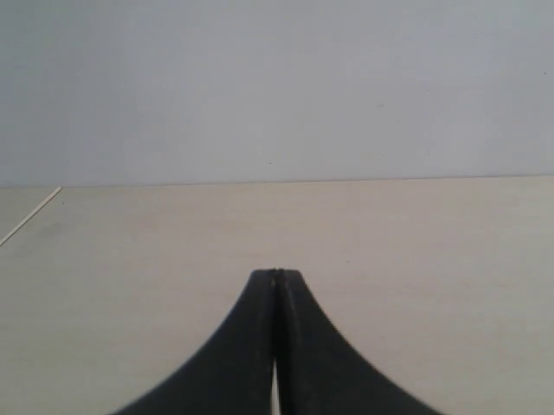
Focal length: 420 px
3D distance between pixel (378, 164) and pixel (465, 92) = 16.3cm
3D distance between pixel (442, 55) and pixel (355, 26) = 13.3cm
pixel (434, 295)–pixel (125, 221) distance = 41.8cm
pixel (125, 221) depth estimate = 60.7cm
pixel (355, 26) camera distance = 59.4cm
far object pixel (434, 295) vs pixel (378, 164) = pixel (378, 164)
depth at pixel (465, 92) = 63.3cm
